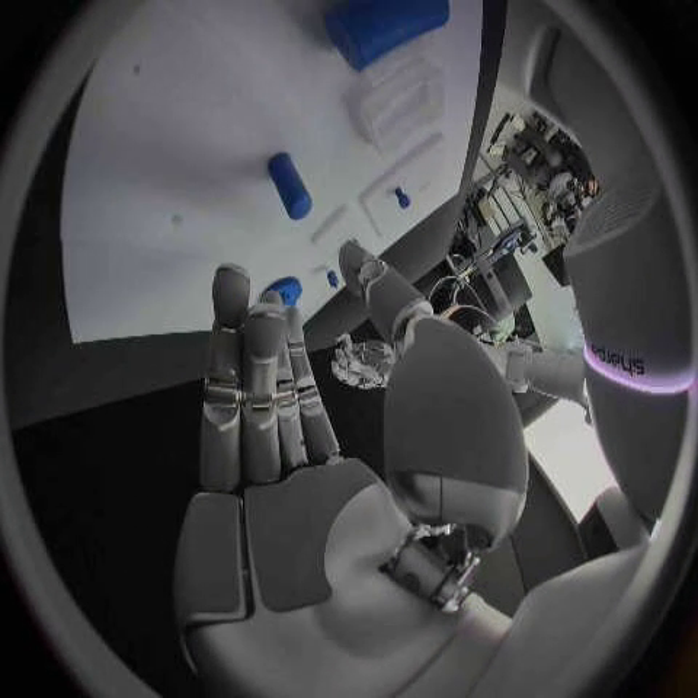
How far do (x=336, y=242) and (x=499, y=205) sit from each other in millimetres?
3045

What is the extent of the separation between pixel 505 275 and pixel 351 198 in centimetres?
143.5

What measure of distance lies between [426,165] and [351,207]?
10.0 centimetres

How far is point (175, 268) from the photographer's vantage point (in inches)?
4.70

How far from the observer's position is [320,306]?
393 mm

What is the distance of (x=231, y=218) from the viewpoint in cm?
12.4

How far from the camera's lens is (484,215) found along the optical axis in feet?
3.32

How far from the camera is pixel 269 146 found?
0.10 m

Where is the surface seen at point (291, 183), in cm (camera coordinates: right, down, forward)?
(-2.9, -7.4, 9.2)

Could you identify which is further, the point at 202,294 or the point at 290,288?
the point at 290,288

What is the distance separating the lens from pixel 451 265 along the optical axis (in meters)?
1.14

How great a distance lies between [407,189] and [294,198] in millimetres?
177

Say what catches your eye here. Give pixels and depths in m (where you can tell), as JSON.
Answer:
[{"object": "large blue block", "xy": [384, 28]}, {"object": "blue cylinder", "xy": [290, 186], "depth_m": 0.093}, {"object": "board", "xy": [160, 159]}]

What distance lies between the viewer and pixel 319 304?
1.260ft

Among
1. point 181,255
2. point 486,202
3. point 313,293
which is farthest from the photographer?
point 486,202

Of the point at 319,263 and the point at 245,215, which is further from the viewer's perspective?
the point at 319,263

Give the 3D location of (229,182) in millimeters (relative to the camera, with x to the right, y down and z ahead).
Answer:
(-77, -89, 99)

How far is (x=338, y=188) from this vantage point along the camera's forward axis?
160 mm
